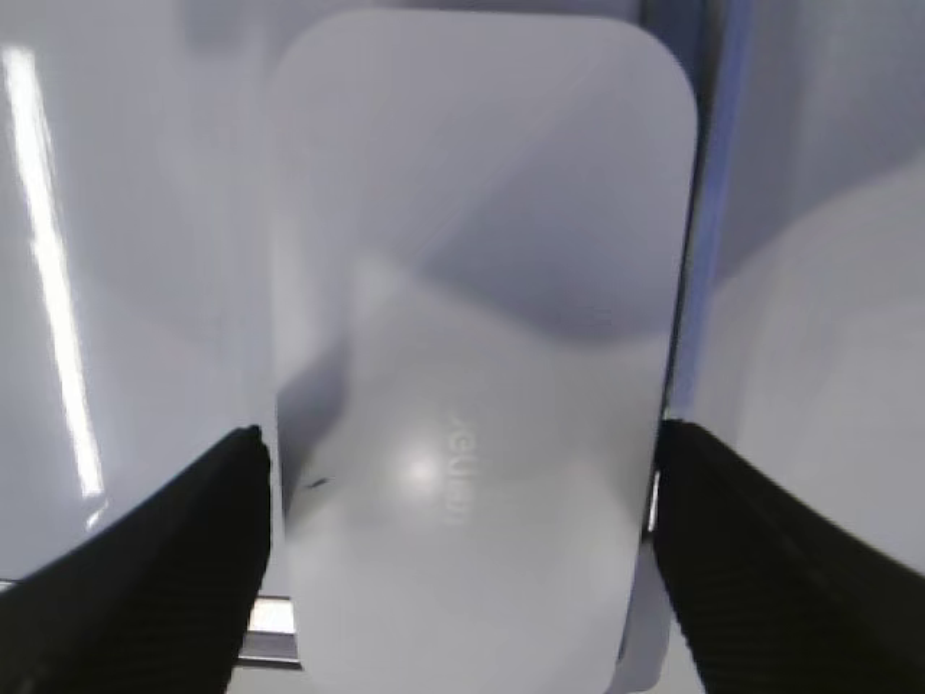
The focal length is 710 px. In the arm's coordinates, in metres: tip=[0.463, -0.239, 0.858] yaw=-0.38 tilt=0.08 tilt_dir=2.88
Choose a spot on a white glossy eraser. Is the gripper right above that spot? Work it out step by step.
White glossy eraser: at (477, 334)
Going straight down, the gripper lands at: (459, 469)
Error right in the image: about 0.003 m
Error up in the image: about 0.026 m
Image right, in the arm's axes = (cos(yaw), sin(yaw)) = (cos(-0.38), sin(-0.38)) = (0.929, -0.371)
Image up, in the arm's axes = (-sin(yaw), cos(yaw)) = (0.371, 0.929)
Move = error right * image right + error up * image up = 0.003 * (0.929, -0.371) + 0.026 * (0.371, 0.929) = (0.012, 0.023) m
New position = tip + move = (0.463, -0.239) + (0.012, 0.023) = (0.475, -0.216) m
Distance to move = sqrt(0.012^2 + 0.023^2) = 0.026 m
Lined up (within 0.02 m)? 0.026 >= 0.02, so no
